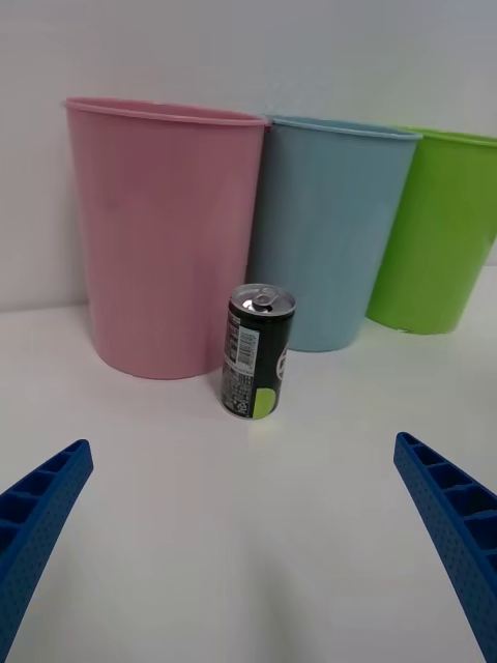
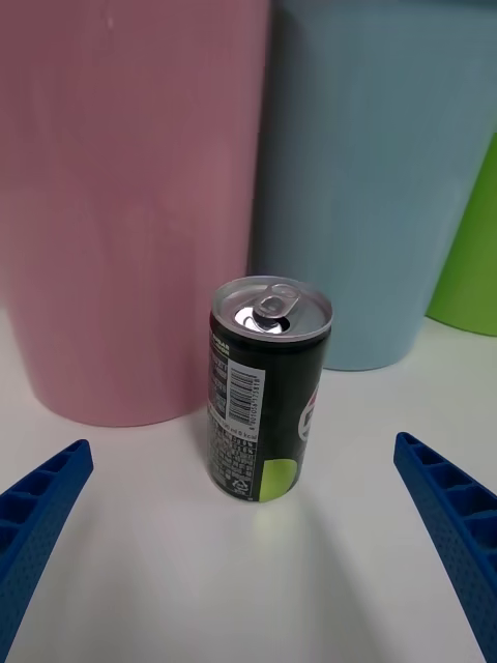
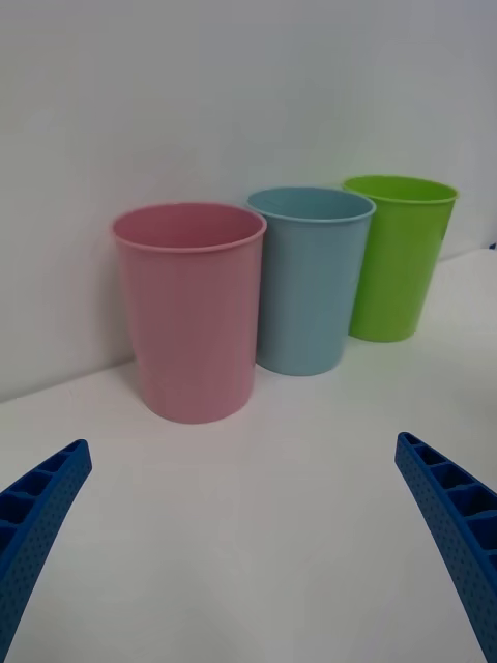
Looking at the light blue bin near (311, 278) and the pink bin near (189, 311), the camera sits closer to the pink bin.
